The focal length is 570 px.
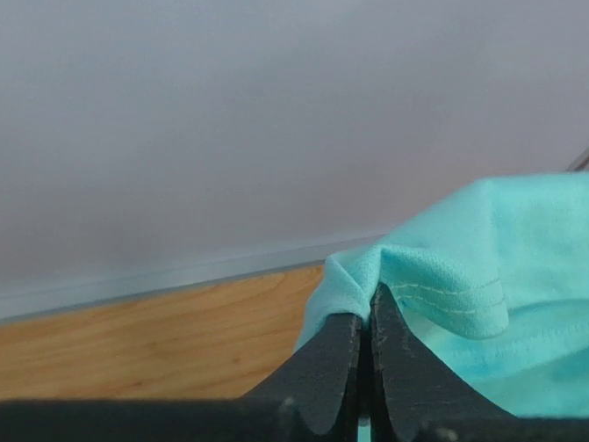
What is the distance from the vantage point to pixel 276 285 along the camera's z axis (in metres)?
0.725

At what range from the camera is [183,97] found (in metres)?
0.470

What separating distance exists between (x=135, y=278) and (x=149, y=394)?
0.133 meters

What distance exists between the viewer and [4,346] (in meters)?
0.596

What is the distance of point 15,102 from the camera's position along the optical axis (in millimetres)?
422

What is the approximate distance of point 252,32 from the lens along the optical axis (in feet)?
1.433

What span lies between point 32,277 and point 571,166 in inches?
29.69

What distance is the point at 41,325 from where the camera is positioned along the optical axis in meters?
0.619

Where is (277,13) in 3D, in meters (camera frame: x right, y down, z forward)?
(-0.011, -0.155, 0.431)

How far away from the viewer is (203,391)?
623mm

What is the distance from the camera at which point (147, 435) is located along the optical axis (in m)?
0.033

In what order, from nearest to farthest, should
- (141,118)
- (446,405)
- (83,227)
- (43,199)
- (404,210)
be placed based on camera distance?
1. (446,405)
2. (141,118)
3. (43,199)
4. (83,227)
5. (404,210)

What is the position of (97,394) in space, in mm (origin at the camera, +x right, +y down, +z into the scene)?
(-193, 173, 593)

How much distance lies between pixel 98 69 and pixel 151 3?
65 millimetres

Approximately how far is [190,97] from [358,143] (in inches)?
8.04

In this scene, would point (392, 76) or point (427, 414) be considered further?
point (392, 76)

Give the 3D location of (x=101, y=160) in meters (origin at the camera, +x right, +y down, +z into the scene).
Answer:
(-0.159, -0.051, 0.499)

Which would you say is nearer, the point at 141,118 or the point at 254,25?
the point at 254,25

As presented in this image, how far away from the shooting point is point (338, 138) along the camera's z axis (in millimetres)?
587

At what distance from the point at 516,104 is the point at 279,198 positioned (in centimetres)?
30.0

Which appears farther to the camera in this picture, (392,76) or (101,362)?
(101,362)

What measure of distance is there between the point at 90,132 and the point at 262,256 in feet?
1.005

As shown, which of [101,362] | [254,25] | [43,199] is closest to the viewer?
[254,25]
